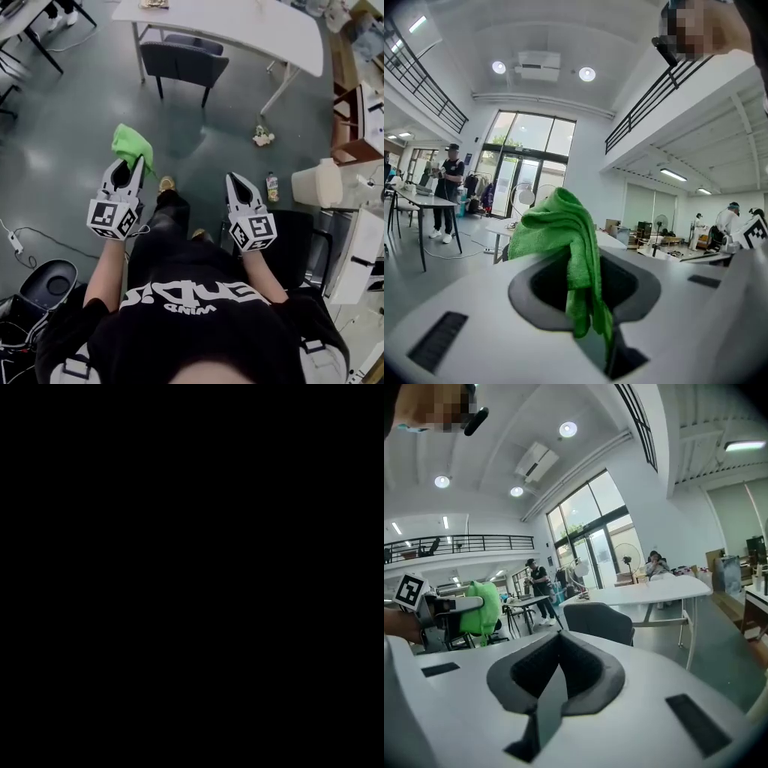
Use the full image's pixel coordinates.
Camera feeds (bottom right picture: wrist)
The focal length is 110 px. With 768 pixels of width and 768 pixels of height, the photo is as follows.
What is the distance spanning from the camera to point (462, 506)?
9.869ft

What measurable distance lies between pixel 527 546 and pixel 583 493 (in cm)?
372.0

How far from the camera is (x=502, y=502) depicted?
446.1 cm

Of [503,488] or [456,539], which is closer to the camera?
[456,539]

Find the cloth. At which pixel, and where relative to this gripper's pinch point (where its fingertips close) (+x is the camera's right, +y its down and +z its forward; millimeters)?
[483, 609], offset (-182, 27, 94)

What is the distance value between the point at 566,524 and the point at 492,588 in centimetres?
527.5

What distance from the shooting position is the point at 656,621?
0.873 metres

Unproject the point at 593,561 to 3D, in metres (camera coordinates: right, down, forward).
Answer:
(0.693, -0.568, 4.431)

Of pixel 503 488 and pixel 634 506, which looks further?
pixel 503 488

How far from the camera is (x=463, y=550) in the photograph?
3.161 metres

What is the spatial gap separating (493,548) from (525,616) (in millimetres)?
4224

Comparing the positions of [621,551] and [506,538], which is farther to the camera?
[506,538]

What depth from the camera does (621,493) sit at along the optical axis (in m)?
3.209

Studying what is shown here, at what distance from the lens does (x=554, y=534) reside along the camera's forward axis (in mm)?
5445

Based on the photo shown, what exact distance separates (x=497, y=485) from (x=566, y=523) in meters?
3.762

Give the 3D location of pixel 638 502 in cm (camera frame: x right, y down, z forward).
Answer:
(195.9, -220.4, 298.6)

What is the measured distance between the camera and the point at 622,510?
3.445 m

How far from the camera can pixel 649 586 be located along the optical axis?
3.253ft
